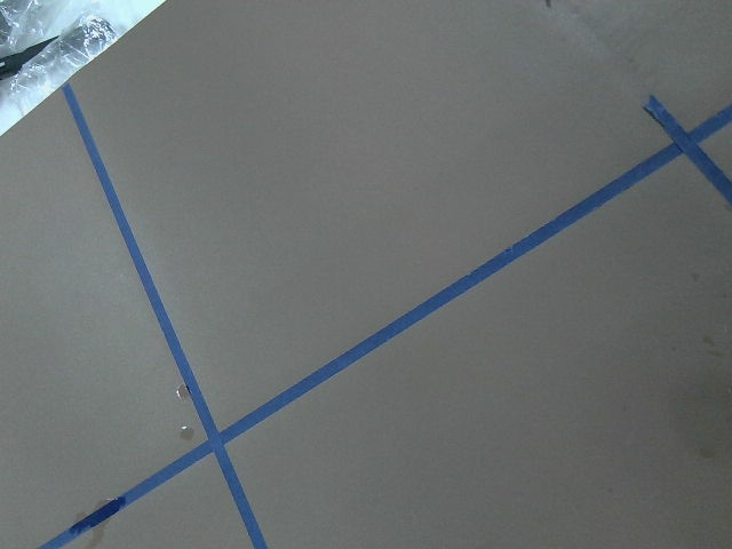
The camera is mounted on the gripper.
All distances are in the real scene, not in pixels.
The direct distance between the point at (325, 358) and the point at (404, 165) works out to 0.161 metres.
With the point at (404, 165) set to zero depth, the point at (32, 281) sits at 0.092 metres.
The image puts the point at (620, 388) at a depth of 0.341 metres.
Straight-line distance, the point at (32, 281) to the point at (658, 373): 0.533 metres.
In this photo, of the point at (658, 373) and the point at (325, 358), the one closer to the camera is the point at (658, 373).
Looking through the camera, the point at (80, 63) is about 0.614 metres away.
